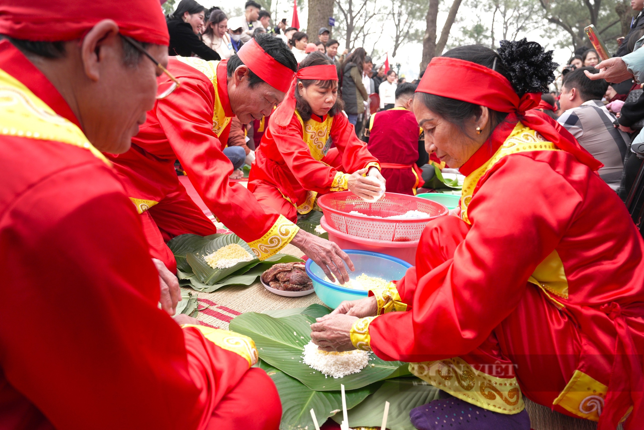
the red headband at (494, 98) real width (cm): 6.2
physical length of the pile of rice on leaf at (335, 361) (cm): 14.3
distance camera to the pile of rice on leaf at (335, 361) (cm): 112.9
